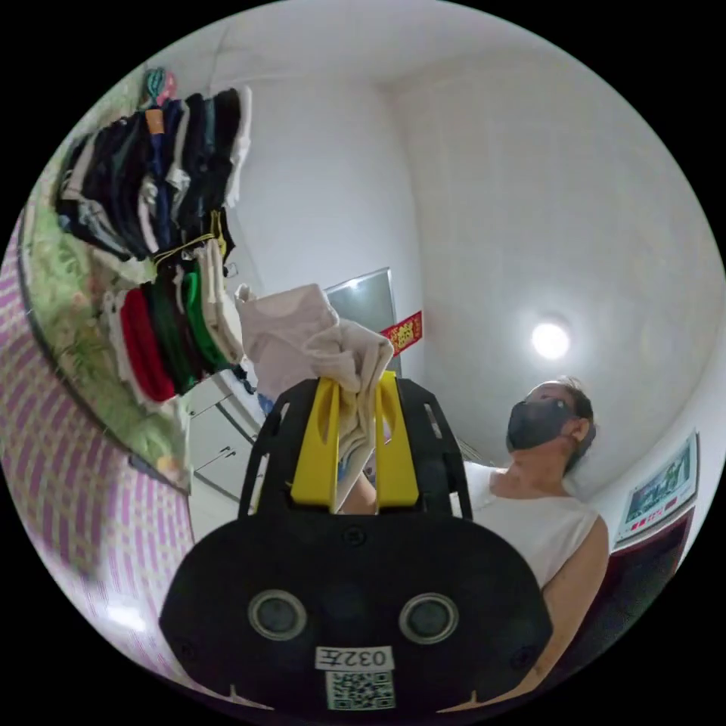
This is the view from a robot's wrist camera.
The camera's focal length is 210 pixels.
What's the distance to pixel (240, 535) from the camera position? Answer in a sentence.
In camera coordinates, pixel (240, 535) has a depth of 4.2 centimeters.
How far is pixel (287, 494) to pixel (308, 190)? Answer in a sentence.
Measured in 3D, the distance from pixel (287, 494) to pixel (308, 190) is 177.4 centimeters.
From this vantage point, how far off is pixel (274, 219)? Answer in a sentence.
Pixel (274, 219) has a depth from the camera of 117.1 centimeters.
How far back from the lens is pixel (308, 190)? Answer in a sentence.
The z-distance from the camera to pixel (308, 190) is 117.1 centimeters.
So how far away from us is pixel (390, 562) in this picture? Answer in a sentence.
The range from the camera to pixel (390, 562) is 4.0 centimeters.
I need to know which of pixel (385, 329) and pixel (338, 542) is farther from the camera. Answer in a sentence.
Out of pixel (385, 329) and pixel (338, 542), the one further from the camera is pixel (385, 329).
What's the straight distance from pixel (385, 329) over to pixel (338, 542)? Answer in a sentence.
The distance of pixel (385, 329) from pixel (338, 542) is about 227.9 centimeters.
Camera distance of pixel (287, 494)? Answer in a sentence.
The camera depth at pixel (287, 494) is 6.1 centimeters.
